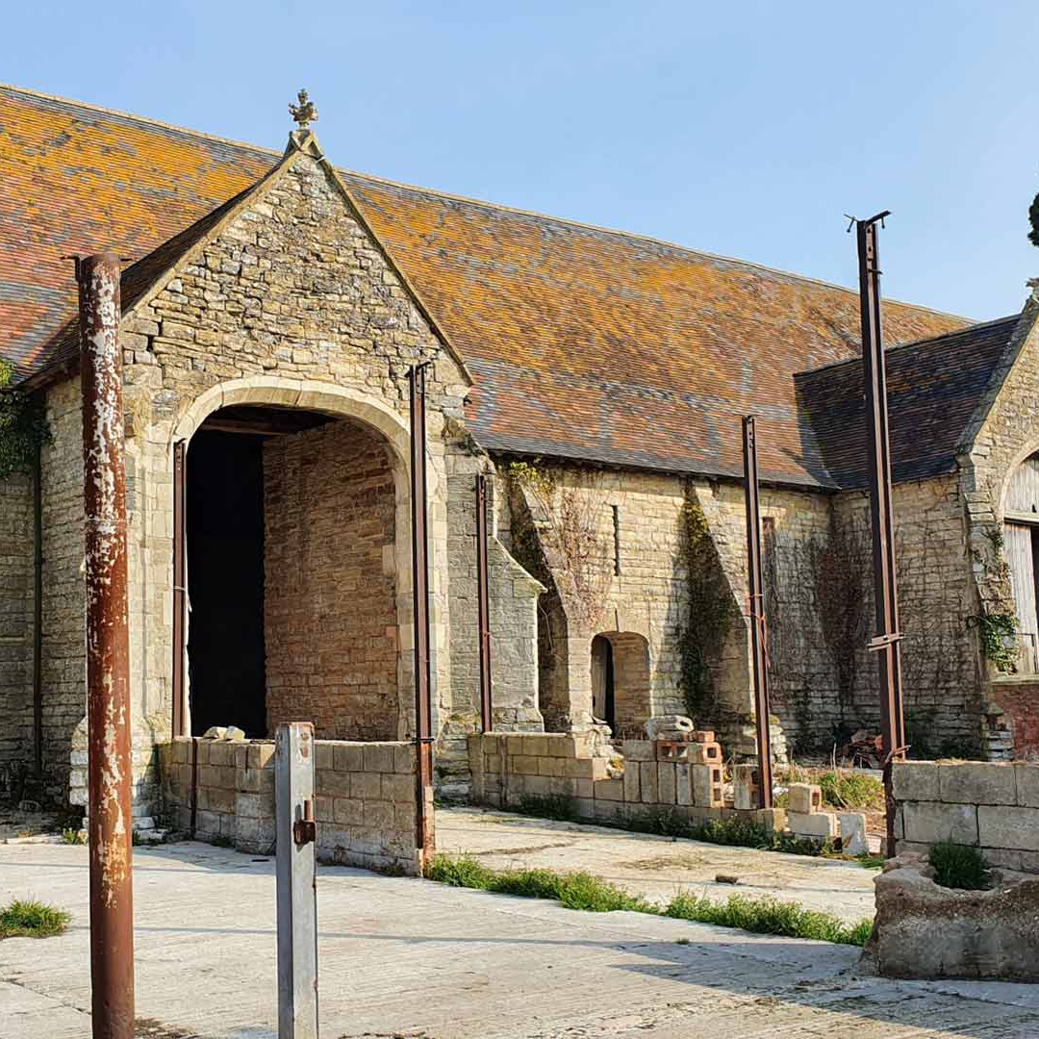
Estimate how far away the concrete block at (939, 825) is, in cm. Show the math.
Edge pixels: (900, 822), (978, 826)
True size ≈ 39.8 cm
Apparent size = √((978 − 900)² + (826 − 822)²) = 78 px
Focal length ≈ 1360 px
Depth = focal length × true size / apparent size = 1360 × 39.8 / 78 = 693.9 cm
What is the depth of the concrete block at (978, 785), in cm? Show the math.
Edge pixels: (940, 777), (1016, 780)
True size ≈ 37.3 cm
Apparent size = √((1016 − 940)² + (780 − 777)²) = 76 px
Depth = focal length × true size / apparent size = 1360 × 37.3 / 76 = 667.5 cm
